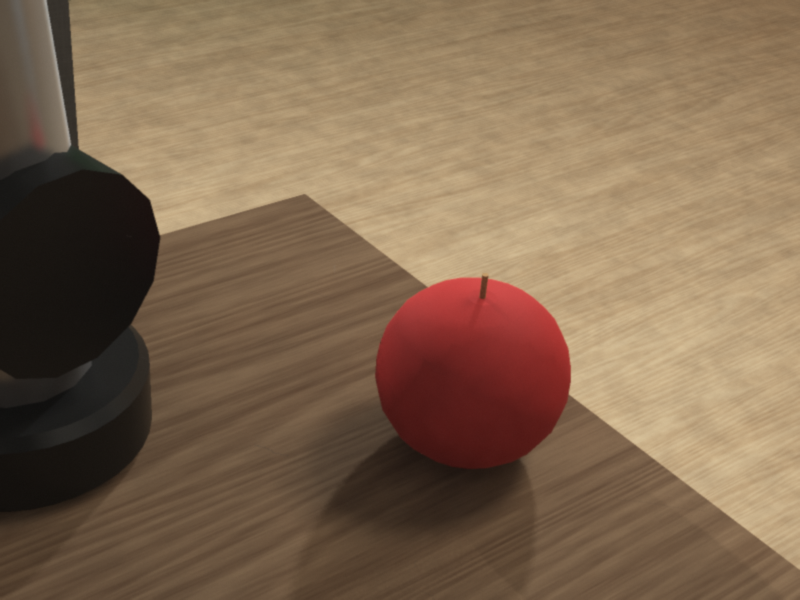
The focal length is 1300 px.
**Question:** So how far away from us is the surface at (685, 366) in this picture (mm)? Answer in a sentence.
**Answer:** The surface at (685, 366) sits 2018 millimetres from the camera.

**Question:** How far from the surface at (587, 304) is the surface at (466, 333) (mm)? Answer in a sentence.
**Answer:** The distance of the surface at (466, 333) from the surface at (587, 304) is about 1689 millimetres.

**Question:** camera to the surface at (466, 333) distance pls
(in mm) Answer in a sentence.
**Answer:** The range from the camera to the surface at (466, 333) is 482 millimetres.

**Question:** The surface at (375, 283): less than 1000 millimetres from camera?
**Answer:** Yes

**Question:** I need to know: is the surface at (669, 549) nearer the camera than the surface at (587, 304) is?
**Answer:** Yes

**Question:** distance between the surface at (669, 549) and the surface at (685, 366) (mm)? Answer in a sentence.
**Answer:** The straight-line distance between the surface at (669, 549) and the surface at (685, 366) is 1566 millimetres.

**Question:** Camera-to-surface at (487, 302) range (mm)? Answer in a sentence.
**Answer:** The surface at (487, 302) is at a depth of 492 millimetres.

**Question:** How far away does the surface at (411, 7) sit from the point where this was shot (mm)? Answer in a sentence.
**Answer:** The surface at (411, 7) sits 3222 millimetres from the camera.

